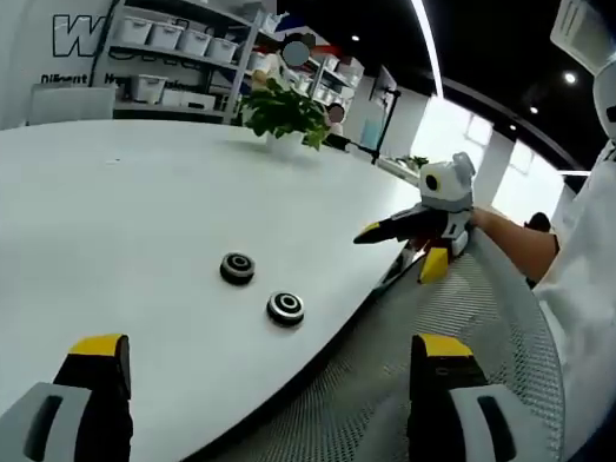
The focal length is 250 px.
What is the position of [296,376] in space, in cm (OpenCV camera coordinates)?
(-0.8, 14.3, 21.6)

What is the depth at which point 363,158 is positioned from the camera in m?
2.173

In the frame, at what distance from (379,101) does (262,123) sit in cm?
159.1

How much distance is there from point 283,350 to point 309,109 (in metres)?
0.904

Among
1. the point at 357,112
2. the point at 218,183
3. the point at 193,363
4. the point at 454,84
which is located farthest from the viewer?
the point at 357,112

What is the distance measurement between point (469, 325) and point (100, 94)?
4.635 feet

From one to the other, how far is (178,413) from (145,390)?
0.106ft

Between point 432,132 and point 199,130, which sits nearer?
point 199,130

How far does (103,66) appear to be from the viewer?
138.1 centimetres

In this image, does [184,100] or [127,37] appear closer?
[127,37]

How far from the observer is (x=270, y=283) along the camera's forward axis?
0.318 m

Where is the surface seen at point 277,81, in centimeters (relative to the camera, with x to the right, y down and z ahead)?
(-11.2, -61.5, 89.4)

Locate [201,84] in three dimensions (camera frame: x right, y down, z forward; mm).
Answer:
(-1267, -1827, 2500)

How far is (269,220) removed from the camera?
0.466m

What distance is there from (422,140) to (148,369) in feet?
20.164

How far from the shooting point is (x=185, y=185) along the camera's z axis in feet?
1.538

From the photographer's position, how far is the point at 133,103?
160.1 centimetres

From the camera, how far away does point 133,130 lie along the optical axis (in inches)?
28.18

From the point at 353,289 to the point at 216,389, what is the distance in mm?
257

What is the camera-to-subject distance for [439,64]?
338.5 centimetres

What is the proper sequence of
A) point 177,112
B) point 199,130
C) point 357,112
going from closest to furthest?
point 199,130 → point 177,112 → point 357,112

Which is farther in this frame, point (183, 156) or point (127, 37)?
point (127, 37)

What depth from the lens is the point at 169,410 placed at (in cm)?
13.3
